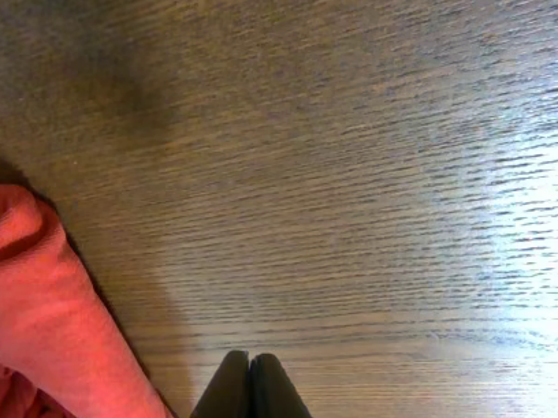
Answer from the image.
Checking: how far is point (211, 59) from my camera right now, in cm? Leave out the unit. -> 10.5
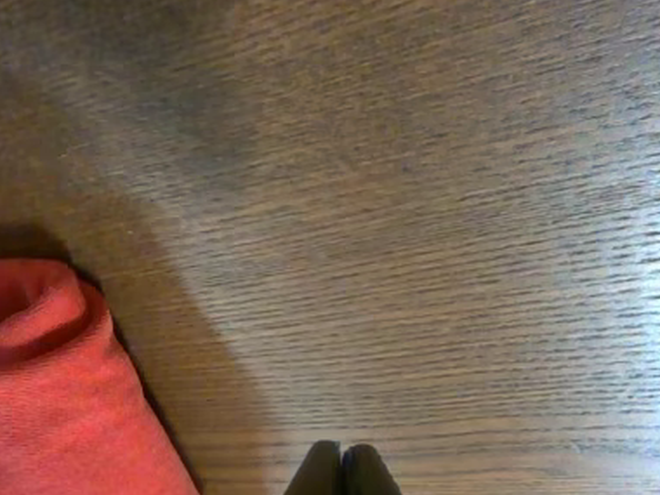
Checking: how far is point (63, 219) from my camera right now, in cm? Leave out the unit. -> 14.1
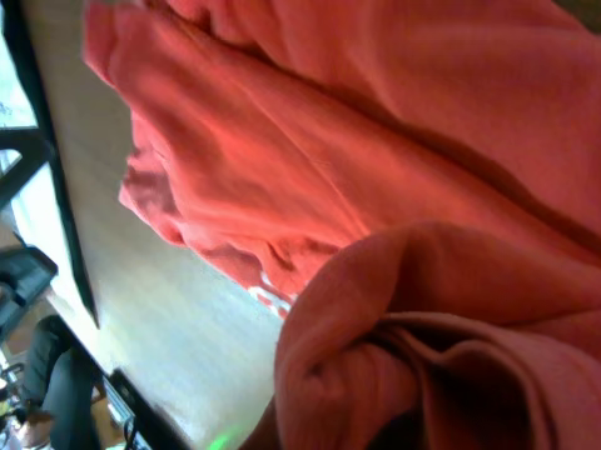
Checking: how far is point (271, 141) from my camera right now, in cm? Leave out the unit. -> 18.4
